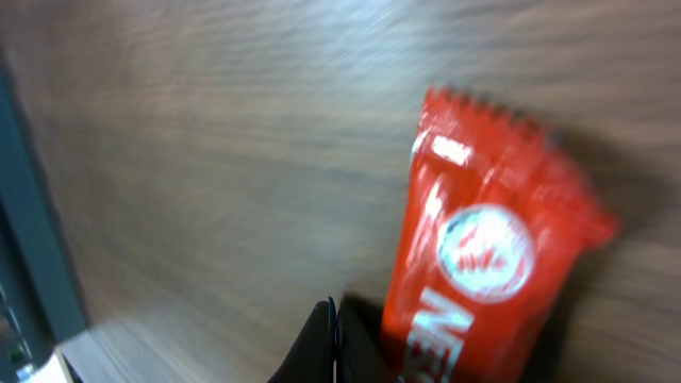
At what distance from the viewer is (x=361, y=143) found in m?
0.08

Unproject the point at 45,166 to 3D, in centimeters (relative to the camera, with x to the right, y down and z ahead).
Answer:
(-21.7, -1.8, 25.3)

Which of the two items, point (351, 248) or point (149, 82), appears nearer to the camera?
point (351, 248)

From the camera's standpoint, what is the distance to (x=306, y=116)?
0.273ft

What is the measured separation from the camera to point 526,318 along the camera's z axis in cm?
5.6

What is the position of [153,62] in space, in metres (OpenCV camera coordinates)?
(-0.064, -0.045, 0.119)

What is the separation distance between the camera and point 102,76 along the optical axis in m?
0.15

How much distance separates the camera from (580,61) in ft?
0.16

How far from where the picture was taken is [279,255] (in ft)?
0.35

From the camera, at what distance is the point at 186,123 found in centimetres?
11.7

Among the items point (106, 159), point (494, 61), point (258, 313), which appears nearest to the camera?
point (494, 61)

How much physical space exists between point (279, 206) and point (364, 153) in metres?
0.04

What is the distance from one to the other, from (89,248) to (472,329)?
269 mm

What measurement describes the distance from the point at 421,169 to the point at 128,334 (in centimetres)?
26.4

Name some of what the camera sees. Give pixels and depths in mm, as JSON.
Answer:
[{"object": "red wrapper", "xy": [479, 266], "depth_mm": 57}]

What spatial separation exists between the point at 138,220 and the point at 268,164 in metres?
0.11

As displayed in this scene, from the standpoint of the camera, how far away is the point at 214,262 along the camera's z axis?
0.13m

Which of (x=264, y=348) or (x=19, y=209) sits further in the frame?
(x=19, y=209)
